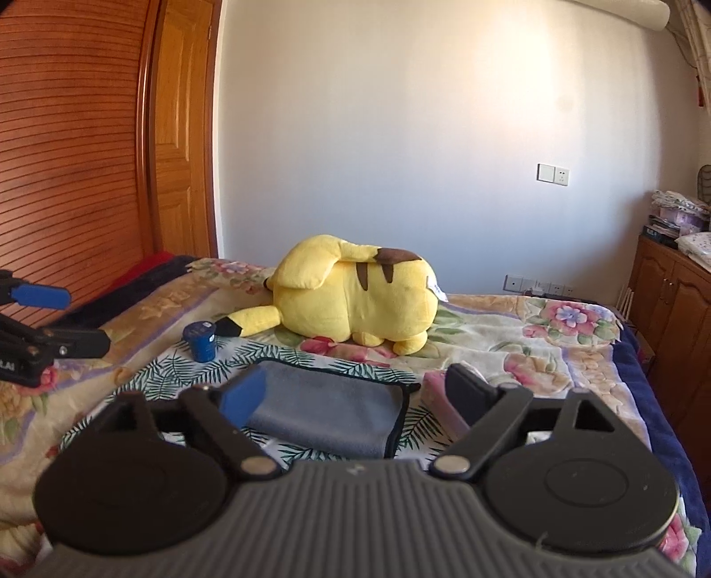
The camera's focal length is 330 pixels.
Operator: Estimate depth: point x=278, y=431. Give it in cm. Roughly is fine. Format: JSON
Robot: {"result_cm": 44}
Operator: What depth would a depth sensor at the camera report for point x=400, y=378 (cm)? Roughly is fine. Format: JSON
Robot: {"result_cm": 60}
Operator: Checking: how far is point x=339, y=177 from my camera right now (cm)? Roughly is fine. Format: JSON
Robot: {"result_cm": 167}
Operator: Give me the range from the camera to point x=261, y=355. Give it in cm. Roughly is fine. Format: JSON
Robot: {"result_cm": 65}
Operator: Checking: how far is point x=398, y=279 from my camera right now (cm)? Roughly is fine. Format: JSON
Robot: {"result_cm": 69}
